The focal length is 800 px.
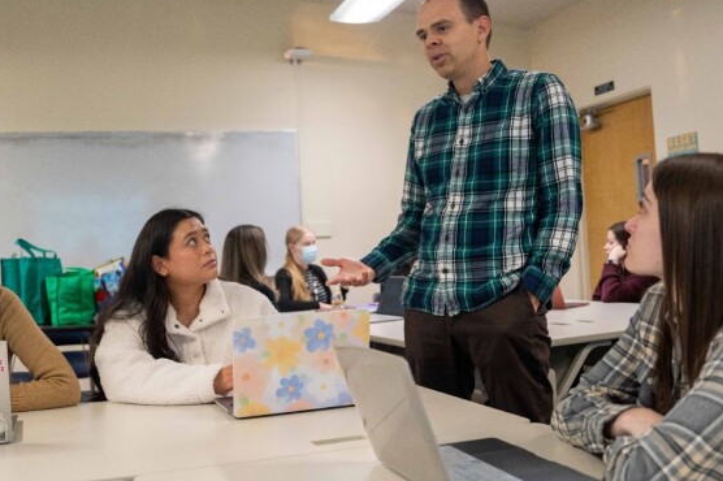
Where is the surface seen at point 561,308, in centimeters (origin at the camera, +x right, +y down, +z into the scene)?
(94, 32, 389)

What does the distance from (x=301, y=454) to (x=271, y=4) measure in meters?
5.22

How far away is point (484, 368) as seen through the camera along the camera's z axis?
6.36 ft

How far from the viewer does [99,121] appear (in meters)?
5.54

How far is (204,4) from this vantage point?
584 cm

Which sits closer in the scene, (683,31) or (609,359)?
(609,359)

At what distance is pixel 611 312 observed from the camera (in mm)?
3719

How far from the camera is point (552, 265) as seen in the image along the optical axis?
194 cm

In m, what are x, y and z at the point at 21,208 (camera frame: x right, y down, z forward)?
(-2.31, -0.22, 5.32)

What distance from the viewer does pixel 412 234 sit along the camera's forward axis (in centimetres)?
227

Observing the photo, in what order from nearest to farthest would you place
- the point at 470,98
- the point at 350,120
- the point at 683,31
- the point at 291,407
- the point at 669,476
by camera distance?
the point at 669,476, the point at 291,407, the point at 470,98, the point at 683,31, the point at 350,120

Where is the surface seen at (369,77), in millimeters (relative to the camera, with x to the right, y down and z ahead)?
(63, -1287, 6311)

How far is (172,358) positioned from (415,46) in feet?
15.9

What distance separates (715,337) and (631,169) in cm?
480

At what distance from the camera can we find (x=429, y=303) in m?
2.05

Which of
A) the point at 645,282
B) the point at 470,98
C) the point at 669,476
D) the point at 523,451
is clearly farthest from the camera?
the point at 645,282

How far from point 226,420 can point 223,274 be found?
2.82 m

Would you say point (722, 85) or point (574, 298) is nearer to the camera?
point (722, 85)

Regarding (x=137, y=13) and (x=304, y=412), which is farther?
(x=137, y=13)

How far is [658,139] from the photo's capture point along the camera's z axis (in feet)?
17.4

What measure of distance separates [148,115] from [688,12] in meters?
3.61

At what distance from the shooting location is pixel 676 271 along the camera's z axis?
1.15 m

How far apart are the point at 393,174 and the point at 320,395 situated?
15.7ft
